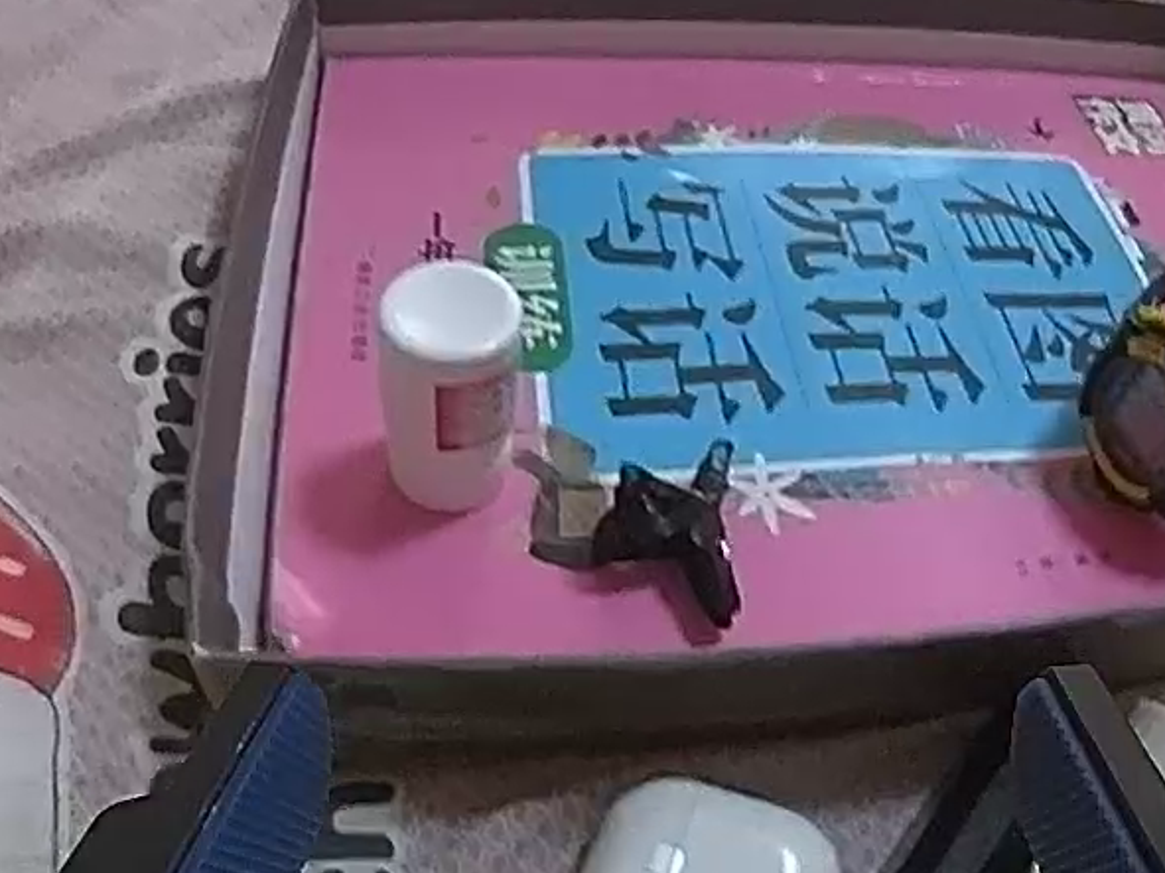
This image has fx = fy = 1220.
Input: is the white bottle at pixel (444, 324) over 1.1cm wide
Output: Yes
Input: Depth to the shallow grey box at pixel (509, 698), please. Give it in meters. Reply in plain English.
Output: Along the camera's viewing axis, the shallow grey box at pixel (509, 698) is 0.199m out.
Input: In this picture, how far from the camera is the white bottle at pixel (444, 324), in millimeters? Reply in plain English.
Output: Looking through the camera, the white bottle at pixel (444, 324) is about 219mm away.
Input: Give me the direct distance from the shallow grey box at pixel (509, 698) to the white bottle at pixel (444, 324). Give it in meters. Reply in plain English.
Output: A string stretched from the shallow grey box at pixel (509, 698) to the white bottle at pixel (444, 324) would measure 0.068m.
